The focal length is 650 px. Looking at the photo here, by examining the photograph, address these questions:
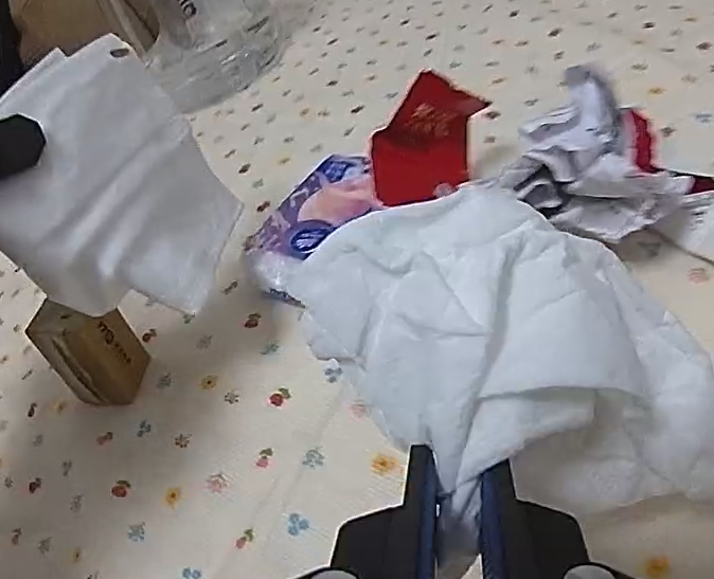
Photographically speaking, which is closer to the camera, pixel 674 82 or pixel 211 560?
pixel 211 560

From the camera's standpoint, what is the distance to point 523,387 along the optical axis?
4.47 inches

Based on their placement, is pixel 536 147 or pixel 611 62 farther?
pixel 611 62

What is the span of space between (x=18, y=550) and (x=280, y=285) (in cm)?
16.0

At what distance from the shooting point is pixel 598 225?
201mm

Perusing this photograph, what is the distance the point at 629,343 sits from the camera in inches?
5.14

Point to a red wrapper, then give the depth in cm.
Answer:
(427, 134), 24.8 cm

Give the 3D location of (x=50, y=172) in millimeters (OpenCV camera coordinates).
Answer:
(-101, -38, 193)

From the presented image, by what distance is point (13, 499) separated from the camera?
0.251 m

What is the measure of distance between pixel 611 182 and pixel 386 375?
0.102m

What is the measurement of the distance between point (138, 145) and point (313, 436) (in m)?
0.119

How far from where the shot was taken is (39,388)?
0.968 feet

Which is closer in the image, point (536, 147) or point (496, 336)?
point (496, 336)

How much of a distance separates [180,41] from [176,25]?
1.2cm

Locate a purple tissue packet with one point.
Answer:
[305, 224]

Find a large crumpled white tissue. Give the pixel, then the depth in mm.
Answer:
(514, 341), 121 mm

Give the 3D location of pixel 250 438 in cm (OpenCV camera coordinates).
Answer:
(-3.9, 5.3, 22.7)

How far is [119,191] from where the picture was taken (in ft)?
0.685

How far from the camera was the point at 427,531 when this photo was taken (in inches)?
3.66

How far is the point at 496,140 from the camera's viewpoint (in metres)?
0.297

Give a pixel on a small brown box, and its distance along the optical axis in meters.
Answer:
[88, 357], 0.247 meters
